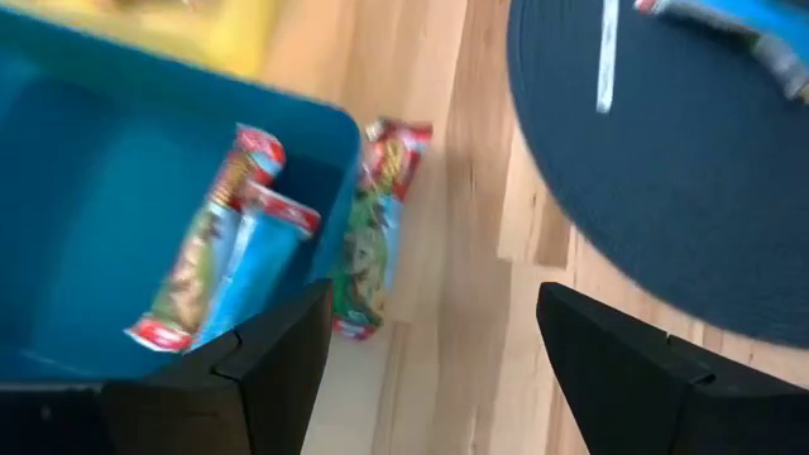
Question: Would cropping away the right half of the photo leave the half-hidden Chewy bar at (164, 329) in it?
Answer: Yes

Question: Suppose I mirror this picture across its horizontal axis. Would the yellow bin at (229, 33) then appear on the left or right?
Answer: Left

